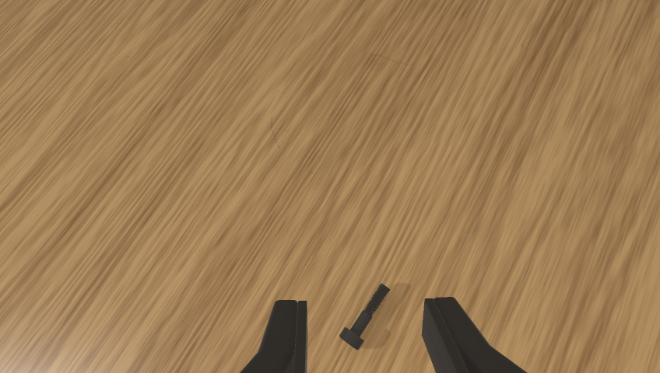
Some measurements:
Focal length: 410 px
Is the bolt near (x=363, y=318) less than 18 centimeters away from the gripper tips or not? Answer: yes
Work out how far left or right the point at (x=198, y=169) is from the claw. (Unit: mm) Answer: 89 millimeters left
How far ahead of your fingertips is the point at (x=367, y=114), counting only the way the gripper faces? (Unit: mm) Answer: approx. 169 millimeters
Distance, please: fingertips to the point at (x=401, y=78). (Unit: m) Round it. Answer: approx. 0.19 meters
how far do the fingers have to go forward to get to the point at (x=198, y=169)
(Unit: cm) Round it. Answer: approx. 17 centimeters
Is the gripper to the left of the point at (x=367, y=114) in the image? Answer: yes
